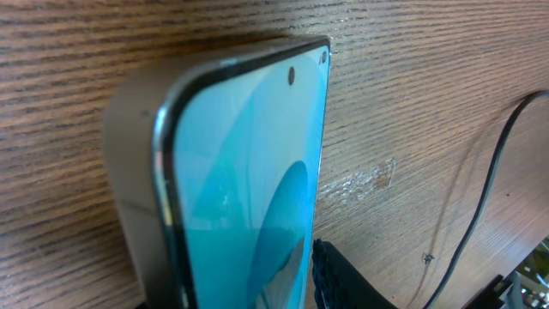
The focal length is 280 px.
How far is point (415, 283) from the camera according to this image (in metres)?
0.236

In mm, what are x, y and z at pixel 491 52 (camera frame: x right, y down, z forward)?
(115, -54, 146)

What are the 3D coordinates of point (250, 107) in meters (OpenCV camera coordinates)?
(-0.005, -0.010, 0.061)

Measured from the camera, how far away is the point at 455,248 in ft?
0.844

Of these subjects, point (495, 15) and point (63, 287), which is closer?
point (63, 287)

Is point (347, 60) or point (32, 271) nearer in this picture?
point (32, 271)

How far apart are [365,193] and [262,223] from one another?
0.075m

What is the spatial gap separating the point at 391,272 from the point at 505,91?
14.1cm

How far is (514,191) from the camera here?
11.47 inches

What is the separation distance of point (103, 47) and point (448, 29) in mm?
129

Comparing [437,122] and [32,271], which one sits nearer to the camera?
[32,271]

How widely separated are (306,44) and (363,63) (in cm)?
3.2

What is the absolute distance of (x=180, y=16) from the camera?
6.2 cm

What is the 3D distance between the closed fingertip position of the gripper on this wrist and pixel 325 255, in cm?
2.0

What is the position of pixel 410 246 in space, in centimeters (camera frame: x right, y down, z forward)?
(9.5, 6.4, 19.4)

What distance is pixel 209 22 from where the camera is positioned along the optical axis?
0.066m

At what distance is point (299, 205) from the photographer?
9.3cm

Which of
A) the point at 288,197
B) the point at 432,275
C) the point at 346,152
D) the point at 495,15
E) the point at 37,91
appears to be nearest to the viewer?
the point at 37,91

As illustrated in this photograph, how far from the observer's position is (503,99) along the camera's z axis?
17.8cm

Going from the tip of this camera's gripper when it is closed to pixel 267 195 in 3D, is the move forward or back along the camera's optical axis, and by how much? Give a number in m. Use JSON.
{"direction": "back", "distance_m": 0.021}

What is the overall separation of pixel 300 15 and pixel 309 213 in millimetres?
66

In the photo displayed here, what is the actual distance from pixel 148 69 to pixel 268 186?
4.1 cm

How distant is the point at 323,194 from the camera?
116 millimetres

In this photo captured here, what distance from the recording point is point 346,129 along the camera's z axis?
0.108 m

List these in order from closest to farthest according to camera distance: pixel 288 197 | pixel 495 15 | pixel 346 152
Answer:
pixel 288 197, pixel 346 152, pixel 495 15

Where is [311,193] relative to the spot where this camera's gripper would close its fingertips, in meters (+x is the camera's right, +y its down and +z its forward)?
(0.014, -0.020, 0.006)

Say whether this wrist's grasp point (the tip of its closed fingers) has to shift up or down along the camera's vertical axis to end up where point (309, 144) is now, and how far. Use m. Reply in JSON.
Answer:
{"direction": "up", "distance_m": 0.037}
